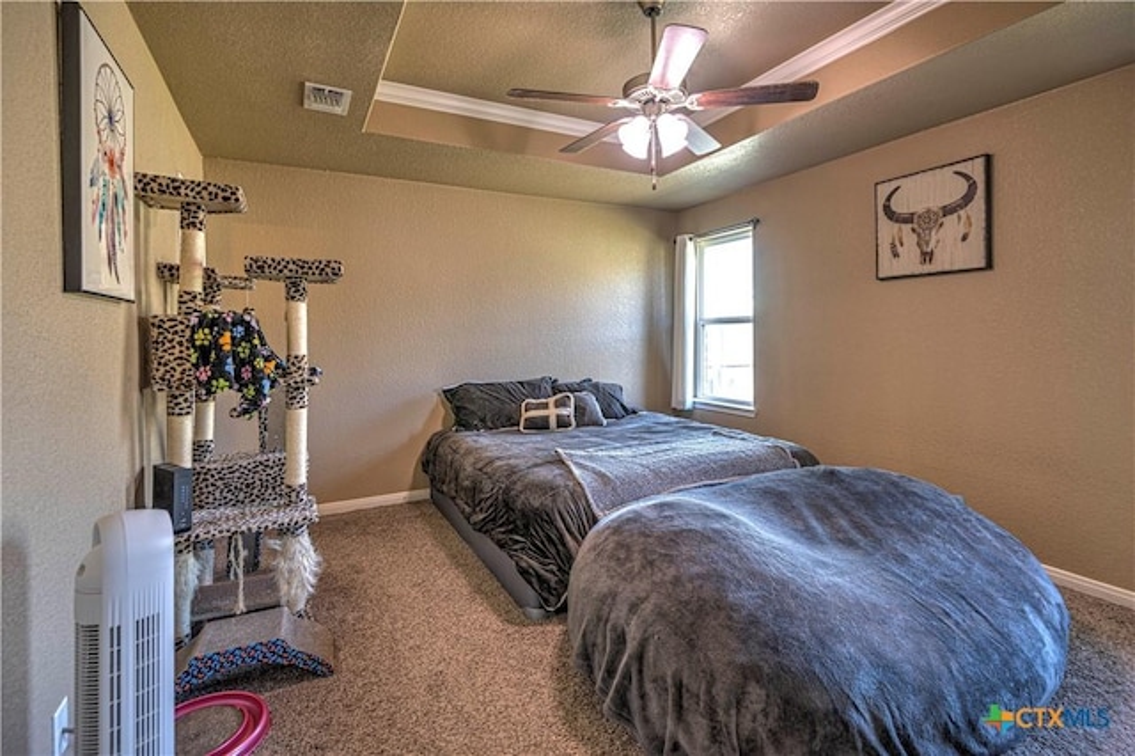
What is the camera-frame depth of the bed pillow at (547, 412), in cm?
377.1
